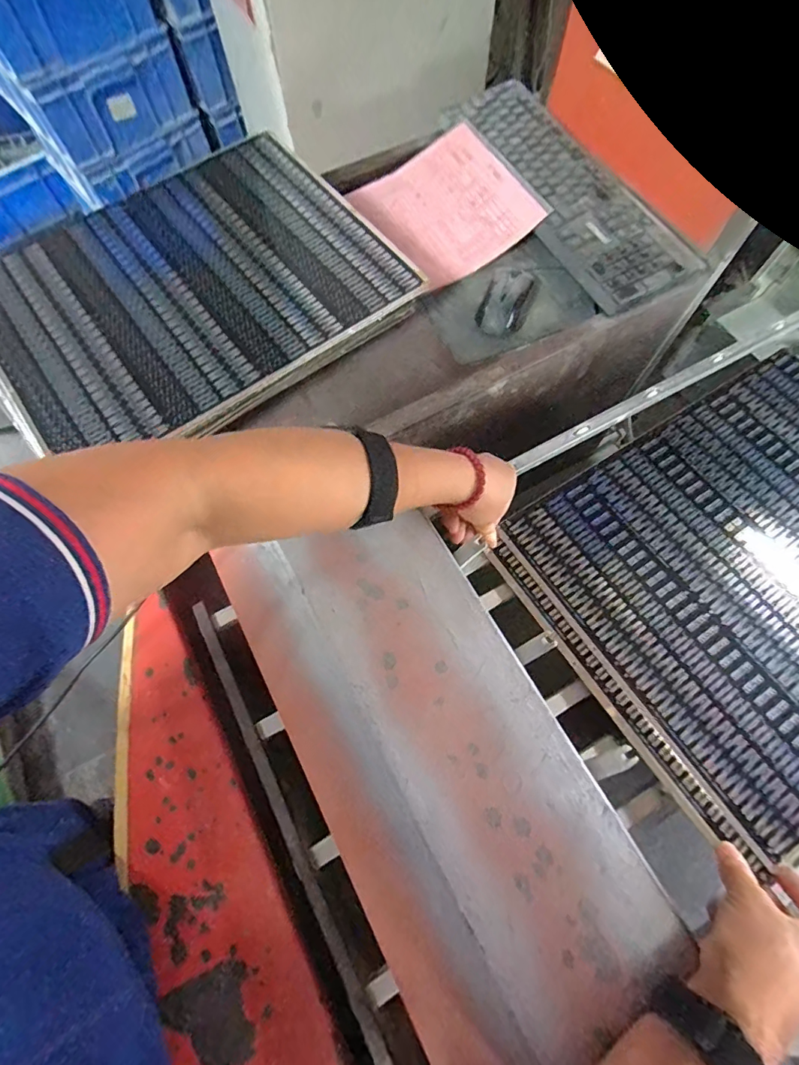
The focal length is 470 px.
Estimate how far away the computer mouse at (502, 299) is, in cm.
58.1
